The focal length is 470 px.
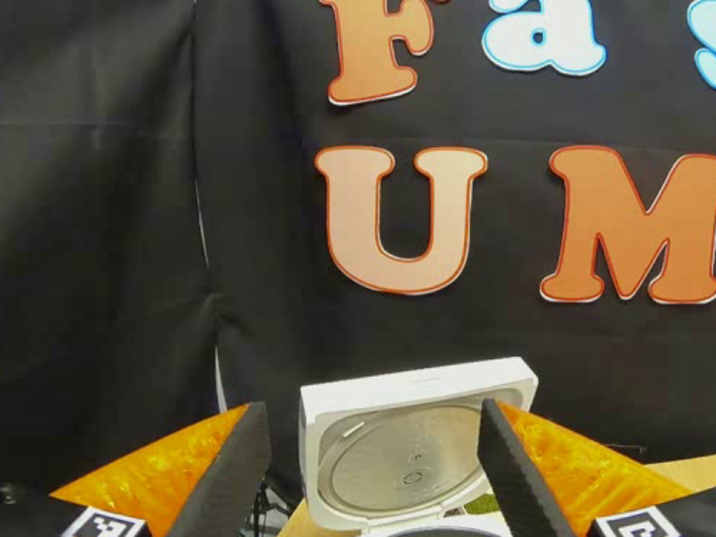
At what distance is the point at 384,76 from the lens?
2.613 feet

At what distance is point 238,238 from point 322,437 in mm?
675

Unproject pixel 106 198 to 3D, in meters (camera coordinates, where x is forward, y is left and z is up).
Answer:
(0.706, 0.440, 0.129)

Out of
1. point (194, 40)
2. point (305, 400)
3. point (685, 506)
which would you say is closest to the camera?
point (685, 506)

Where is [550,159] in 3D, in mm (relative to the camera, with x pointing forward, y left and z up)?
(742, -343, 214)

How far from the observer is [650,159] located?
69.2cm

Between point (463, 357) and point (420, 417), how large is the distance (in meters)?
0.46

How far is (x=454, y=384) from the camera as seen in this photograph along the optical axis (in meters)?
0.41

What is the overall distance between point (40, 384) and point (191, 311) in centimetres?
41.6

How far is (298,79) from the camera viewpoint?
85.1 cm

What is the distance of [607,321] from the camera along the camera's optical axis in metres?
0.76

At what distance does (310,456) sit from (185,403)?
2.067 feet

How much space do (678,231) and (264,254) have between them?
2.723ft

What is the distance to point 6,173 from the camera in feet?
1.65

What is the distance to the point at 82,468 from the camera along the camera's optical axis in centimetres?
61.4

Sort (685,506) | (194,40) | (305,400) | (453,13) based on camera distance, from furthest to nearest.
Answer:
1. (194,40)
2. (453,13)
3. (305,400)
4. (685,506)

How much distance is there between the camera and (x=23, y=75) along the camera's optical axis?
19.65 inches

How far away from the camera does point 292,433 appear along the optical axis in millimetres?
1019

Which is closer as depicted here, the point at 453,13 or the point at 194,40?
the point at 453,13

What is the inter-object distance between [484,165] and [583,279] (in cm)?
29.8

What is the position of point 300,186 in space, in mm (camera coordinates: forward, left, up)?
(910, 119, 187)

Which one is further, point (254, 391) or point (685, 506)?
point (254, 391)

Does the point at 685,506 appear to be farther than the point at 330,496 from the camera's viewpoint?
No
